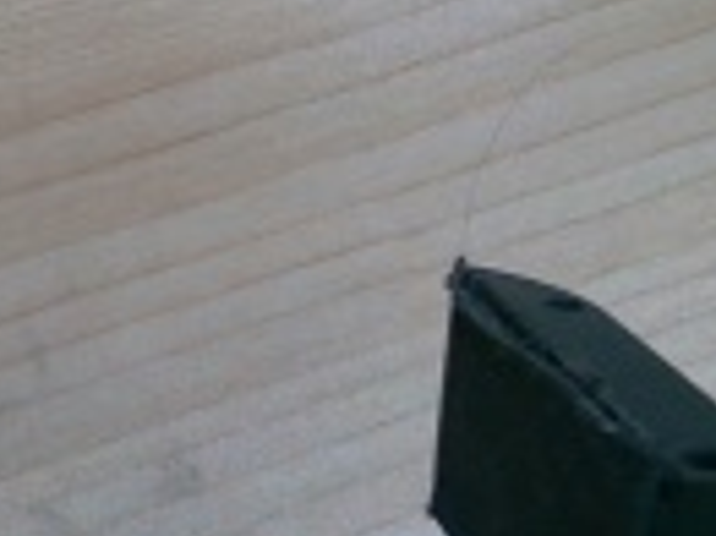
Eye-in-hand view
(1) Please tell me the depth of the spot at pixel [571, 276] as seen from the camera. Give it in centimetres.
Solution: 17.1 centimetres
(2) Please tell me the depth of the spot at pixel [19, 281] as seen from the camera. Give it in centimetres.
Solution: 15.7 centimetres
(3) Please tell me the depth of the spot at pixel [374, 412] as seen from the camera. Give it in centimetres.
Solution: 15.5 centimetres
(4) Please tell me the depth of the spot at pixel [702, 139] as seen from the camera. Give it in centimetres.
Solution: 18.8 centimetres
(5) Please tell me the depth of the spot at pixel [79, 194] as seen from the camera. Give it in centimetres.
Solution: 16.7 centimetres
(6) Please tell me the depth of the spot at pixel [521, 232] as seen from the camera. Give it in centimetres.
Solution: 17.4 centimetres
